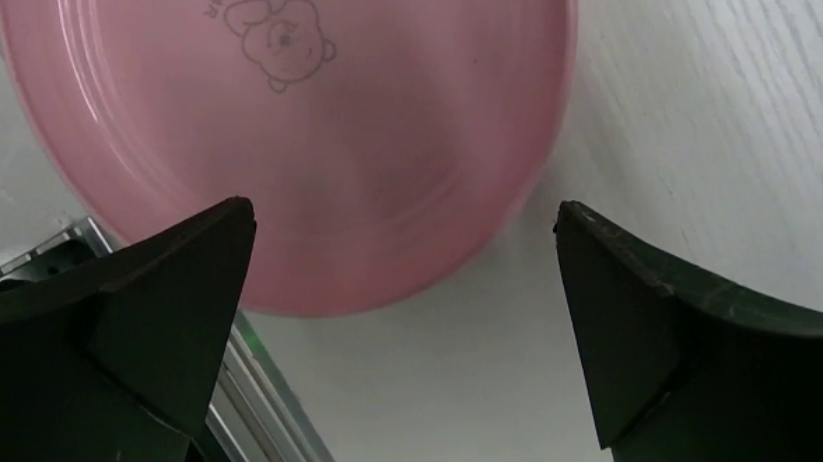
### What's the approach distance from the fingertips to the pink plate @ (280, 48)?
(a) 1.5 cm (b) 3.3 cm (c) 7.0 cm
(c) 7.0 cm

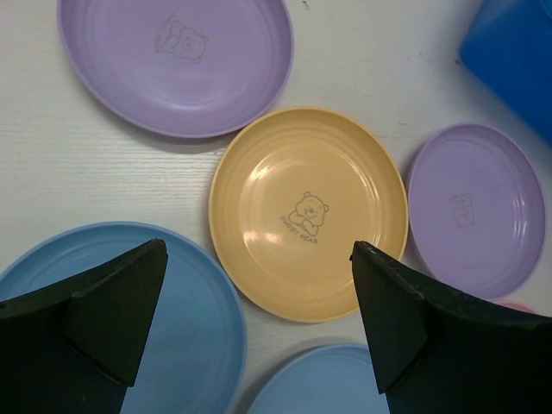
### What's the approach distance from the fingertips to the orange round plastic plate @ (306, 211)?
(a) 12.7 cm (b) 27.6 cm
(a) 12.7 cm

